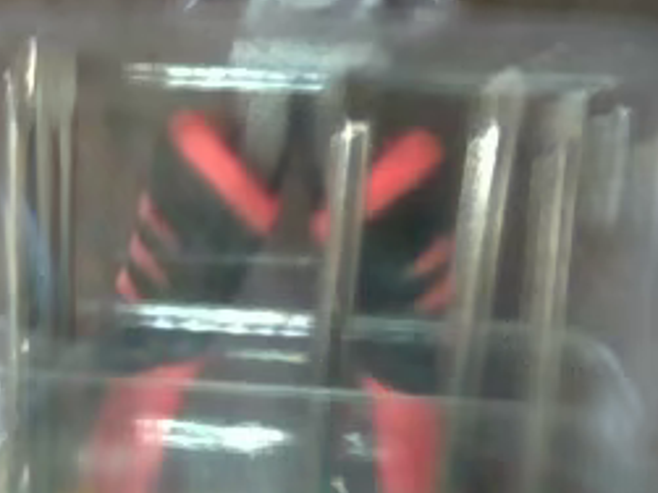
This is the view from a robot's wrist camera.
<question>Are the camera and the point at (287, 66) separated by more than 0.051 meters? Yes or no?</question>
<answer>Yes</answer>
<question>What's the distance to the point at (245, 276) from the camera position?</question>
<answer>Approx. 0.114 meters</answer>
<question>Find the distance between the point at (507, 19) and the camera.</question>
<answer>Approx. 0.112 meters</answer>
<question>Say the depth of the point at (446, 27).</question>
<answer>Approx. 0.111 meters</answer>
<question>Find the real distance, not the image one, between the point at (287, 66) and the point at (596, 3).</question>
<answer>Approx. 0.040 meters</answer>
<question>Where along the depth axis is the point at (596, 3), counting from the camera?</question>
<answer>Approx. 0.112 meters</answer>
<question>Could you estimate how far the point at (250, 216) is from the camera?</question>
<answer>Approx. 0.113 meters</answer>
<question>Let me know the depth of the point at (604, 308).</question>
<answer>Approx. 0.120 meters</answer>
